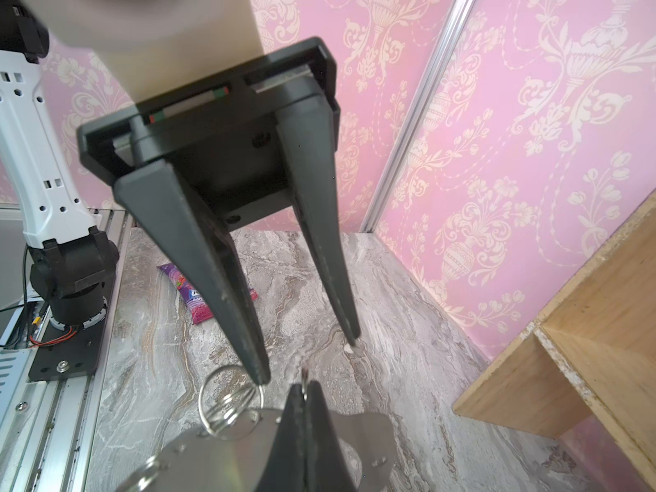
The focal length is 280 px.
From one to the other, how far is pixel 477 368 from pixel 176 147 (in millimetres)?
693

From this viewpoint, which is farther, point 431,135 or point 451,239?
point 431,135

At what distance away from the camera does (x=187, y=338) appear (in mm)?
440

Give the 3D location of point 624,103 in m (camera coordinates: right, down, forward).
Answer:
(0.481, -0.219, 0.491)

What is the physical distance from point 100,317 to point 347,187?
27.67 inches

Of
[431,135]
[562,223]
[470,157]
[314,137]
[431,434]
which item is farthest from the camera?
[431,135]

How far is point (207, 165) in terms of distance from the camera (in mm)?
105

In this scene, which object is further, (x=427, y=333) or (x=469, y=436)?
(x=427, y=333)

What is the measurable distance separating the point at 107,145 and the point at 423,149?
850mm

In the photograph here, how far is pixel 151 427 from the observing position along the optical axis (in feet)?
1.095

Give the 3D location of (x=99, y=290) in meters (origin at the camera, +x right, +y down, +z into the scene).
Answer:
(-0.343, 0.062, 0.386)

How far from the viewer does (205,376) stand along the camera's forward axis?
0.404 m

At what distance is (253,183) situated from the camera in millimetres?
131

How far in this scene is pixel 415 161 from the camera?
2.827ft

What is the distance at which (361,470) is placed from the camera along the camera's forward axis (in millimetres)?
381

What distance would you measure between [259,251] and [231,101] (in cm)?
60.3

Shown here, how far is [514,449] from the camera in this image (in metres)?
0.493
